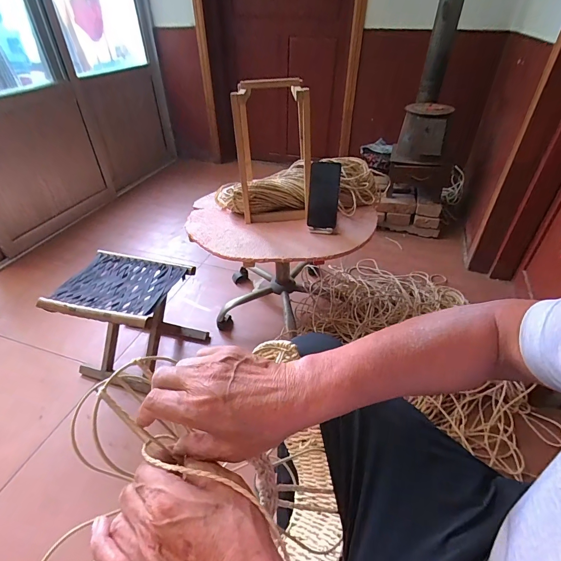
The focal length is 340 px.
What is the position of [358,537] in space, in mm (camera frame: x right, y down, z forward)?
(84, 277, 365)

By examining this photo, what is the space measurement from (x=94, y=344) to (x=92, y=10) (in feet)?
5.487

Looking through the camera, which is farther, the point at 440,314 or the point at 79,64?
the point at 79,64

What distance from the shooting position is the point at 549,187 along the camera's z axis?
44.16 inches

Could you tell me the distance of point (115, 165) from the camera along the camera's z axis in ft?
5.963

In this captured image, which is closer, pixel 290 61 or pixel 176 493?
pixel 176 493

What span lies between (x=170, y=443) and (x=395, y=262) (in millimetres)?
1310

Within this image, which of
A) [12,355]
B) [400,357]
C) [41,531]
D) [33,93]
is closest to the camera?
[400,357]

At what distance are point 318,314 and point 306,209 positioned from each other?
367 millimetres

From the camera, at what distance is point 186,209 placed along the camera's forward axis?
1791 mm

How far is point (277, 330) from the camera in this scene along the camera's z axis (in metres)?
1.215

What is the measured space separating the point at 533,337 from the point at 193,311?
1.080m

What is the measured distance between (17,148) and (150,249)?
2.107ft

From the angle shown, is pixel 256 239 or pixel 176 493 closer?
pixel 176 493

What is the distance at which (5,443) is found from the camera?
0.866m

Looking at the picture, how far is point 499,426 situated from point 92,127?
199.0 centimetres

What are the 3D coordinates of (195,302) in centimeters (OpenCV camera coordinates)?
(-32.0, 8.5, 128.5)

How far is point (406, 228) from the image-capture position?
1.618 metres

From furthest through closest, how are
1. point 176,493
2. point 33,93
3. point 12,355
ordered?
1. point 33,93
2. point 12,355
3. point 176,493

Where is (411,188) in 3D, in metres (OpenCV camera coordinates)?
(0.652, -0.458, 1.684)

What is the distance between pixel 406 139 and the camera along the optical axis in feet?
4.802

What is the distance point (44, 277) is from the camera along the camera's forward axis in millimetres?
1418

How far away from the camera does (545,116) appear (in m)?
1.194
